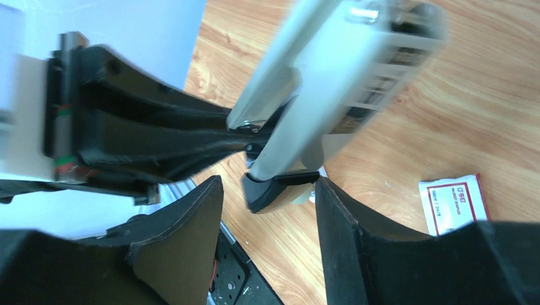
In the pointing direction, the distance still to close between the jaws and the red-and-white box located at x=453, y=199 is 0.7 in.
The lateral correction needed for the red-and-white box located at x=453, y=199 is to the right.
